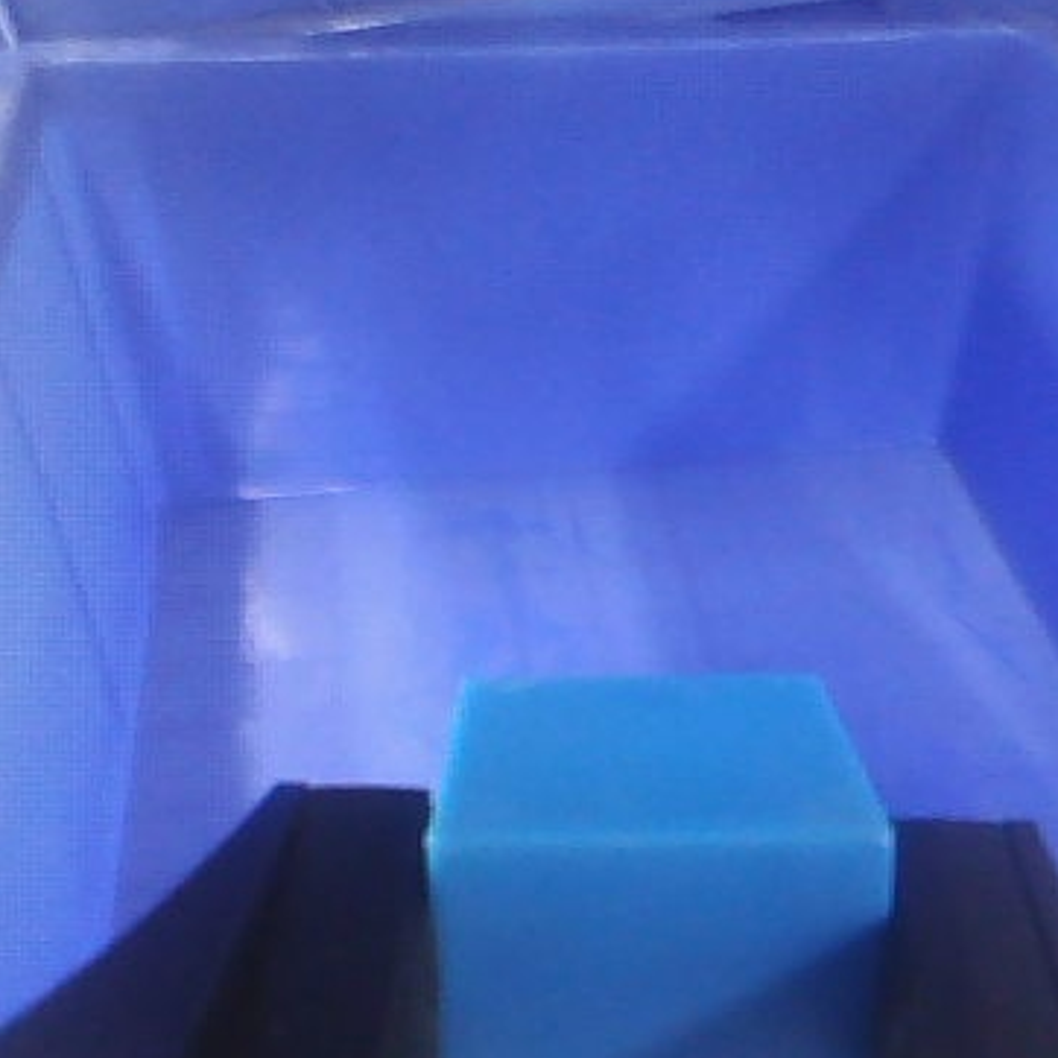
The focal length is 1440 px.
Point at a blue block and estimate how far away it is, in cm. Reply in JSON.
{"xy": [661, 851], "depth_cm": 10.1}
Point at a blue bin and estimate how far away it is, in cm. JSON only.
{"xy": [322, 381], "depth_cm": 51.5}
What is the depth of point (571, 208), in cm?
49.4
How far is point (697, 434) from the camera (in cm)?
55.8
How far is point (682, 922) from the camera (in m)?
0.102
